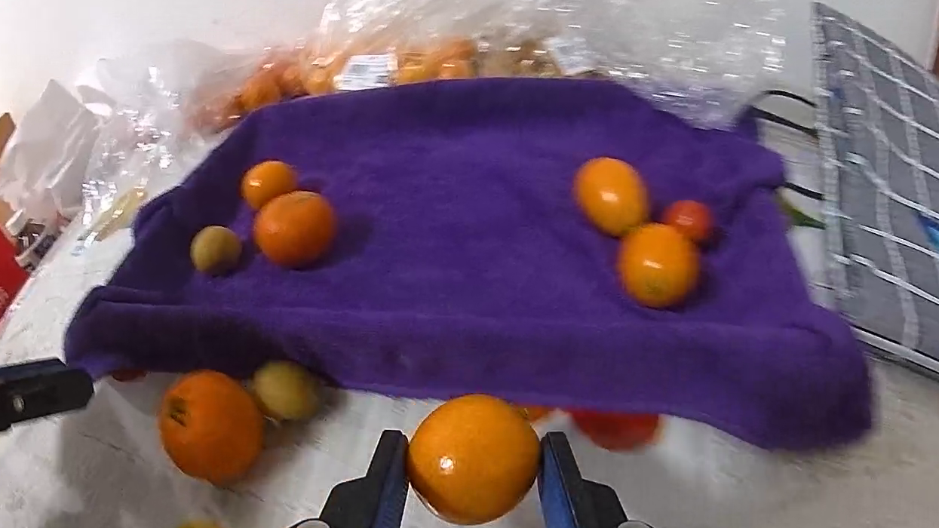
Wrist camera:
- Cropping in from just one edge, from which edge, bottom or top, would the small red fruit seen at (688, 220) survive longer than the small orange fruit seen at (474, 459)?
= bottom
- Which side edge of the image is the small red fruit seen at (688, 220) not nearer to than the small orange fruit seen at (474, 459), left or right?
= left
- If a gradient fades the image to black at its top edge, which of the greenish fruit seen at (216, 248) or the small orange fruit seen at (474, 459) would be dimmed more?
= the greenish fruit
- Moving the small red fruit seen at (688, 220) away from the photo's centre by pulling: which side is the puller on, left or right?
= right
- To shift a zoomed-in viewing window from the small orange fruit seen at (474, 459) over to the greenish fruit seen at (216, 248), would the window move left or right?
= left
